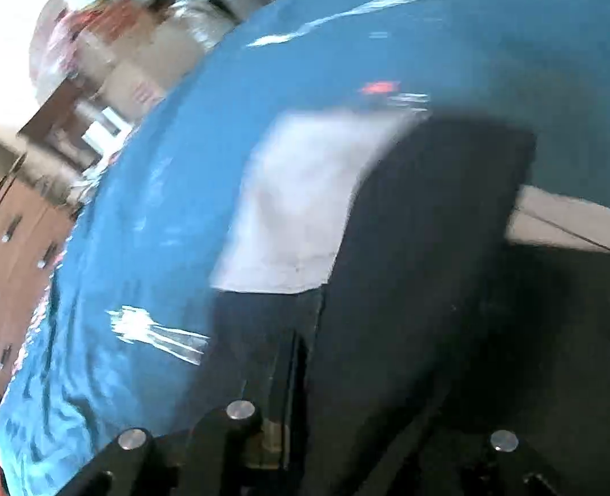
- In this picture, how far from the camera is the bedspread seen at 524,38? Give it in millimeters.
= 221
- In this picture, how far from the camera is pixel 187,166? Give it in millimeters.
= 442
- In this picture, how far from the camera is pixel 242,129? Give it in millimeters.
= 408
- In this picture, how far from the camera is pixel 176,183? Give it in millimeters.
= 437
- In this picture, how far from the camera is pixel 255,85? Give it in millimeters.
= 472
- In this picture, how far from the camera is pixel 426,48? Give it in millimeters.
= 293
